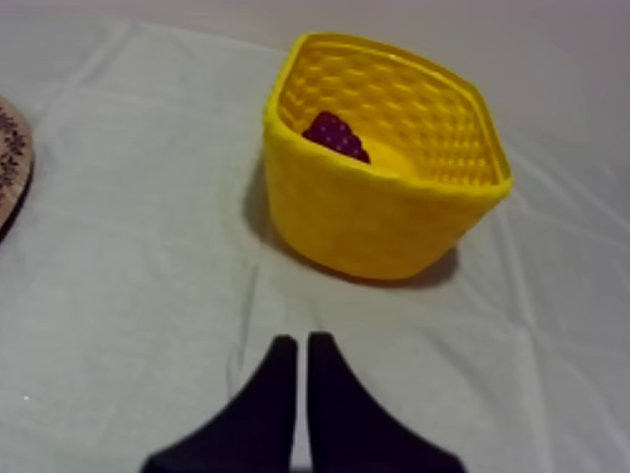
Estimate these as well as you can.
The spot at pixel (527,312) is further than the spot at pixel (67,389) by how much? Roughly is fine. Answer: 14 cm
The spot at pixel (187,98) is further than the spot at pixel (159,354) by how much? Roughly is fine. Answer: 20 cm
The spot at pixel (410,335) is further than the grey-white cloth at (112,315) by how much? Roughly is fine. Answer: 5 cm
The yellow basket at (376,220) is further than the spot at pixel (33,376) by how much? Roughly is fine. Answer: 6 cm
